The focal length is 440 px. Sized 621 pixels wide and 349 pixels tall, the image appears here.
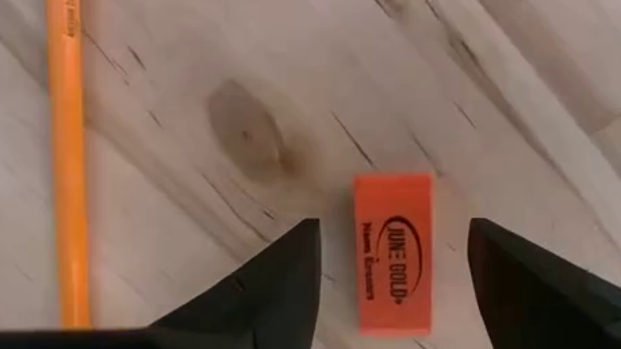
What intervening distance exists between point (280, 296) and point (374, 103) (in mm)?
57

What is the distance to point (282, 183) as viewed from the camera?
118 millimetres

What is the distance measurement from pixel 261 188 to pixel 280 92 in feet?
0.086

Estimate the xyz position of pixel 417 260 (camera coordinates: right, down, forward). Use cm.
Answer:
(2.6, 2.1, 10.6)

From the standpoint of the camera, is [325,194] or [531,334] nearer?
[531,334]

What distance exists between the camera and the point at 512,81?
0.102m

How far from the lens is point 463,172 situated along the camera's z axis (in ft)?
0.360

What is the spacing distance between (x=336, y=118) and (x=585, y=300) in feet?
0.227

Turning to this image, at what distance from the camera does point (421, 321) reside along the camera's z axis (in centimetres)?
11.1

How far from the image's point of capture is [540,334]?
0.069 m

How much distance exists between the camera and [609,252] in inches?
4.28

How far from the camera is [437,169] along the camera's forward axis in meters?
0.111

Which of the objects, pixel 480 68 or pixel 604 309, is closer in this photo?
pixel 604 309

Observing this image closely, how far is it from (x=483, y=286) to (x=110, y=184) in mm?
100

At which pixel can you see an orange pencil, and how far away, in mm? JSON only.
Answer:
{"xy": [69, 118], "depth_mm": 119}

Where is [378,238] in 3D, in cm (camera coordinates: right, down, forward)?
(1.7, 1.6, 10.6)

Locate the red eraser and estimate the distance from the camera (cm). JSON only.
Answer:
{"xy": [395, 252], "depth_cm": 10.6}

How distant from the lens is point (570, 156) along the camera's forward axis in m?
0.104
